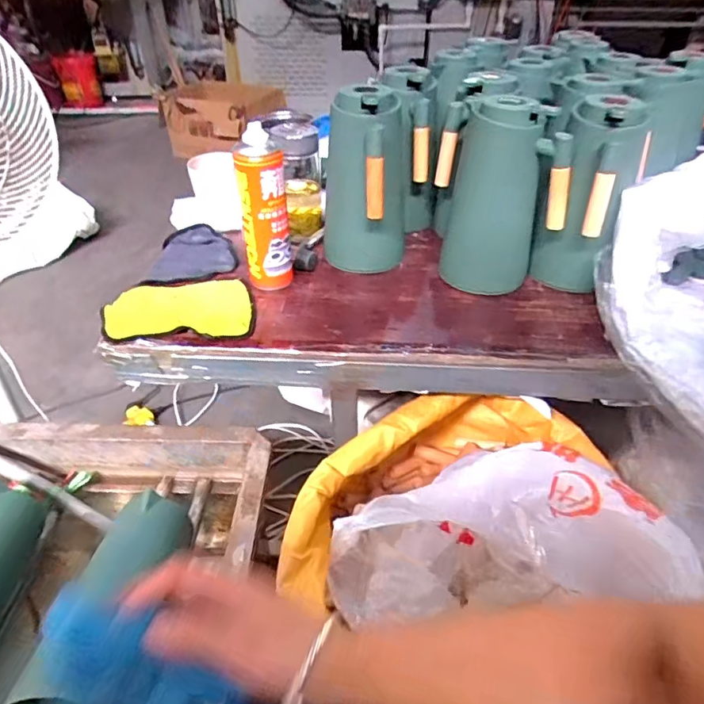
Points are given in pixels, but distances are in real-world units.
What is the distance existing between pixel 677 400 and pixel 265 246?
1.887 ft

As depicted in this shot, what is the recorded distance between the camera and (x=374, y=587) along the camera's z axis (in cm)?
53.9

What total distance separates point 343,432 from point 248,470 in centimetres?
77.9

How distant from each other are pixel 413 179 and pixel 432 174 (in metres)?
0.033

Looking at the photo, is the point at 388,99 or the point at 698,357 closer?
the point at 698,357

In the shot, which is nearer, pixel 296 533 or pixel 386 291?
pixel 296 533

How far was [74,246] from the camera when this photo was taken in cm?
251.6

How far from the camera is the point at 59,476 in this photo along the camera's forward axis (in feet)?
2.701

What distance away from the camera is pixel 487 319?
0.721 meters

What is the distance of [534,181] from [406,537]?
1.648 ft

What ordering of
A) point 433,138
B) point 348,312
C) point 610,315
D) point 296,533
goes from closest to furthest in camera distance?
point 296,533 → point 610,315 → point 348,312 → point 433,138

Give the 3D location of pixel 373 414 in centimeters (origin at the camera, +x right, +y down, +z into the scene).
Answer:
(4.1, 11.6, 98.1)

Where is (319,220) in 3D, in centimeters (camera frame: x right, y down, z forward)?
(-5.7, -22.9, 90.3)

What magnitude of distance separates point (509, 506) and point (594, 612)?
0.234 m

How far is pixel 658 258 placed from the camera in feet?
2.576

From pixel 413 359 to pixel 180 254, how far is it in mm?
462

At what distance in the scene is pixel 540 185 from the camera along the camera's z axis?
28.05 inches

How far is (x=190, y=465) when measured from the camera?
0.800 meters

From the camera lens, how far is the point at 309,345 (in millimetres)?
677

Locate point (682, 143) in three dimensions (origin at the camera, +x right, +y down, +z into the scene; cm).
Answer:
(52.0, -32.8, 80.6)

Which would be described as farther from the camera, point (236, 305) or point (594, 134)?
point (236, 305)

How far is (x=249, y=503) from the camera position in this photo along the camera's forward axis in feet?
2.230

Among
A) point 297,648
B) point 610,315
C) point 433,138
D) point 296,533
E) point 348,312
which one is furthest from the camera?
point 433,138
